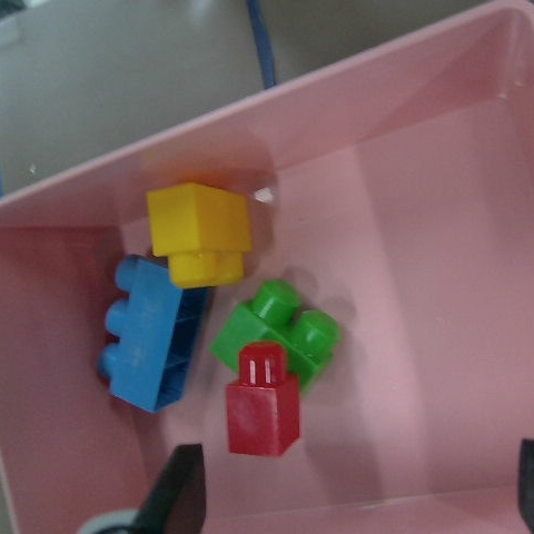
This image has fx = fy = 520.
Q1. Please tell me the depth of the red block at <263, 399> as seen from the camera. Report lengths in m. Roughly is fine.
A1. 0.28 m from the camera.

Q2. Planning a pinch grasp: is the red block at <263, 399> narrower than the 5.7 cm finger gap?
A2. Yes.

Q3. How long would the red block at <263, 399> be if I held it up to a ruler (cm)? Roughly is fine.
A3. 6 cm end to end.

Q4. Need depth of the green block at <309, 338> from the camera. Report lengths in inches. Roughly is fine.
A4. Roughly 12 in from the viewpoint.

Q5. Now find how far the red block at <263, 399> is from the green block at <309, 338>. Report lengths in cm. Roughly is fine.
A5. It's about 5 cm.

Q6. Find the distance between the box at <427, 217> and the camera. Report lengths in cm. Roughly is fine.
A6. The camera is 31 cm from the box at <427, 217>.

